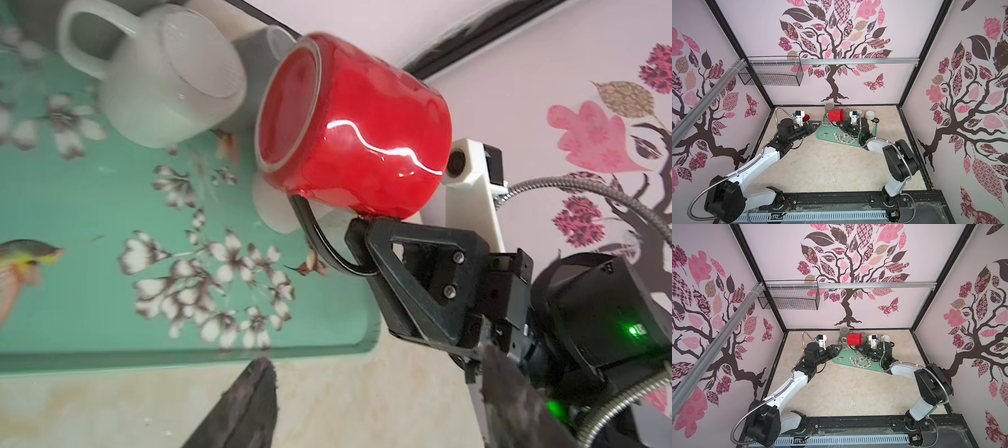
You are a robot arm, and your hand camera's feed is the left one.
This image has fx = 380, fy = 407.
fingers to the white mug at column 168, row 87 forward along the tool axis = 0.212 metres.
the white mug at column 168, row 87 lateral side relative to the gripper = Left.
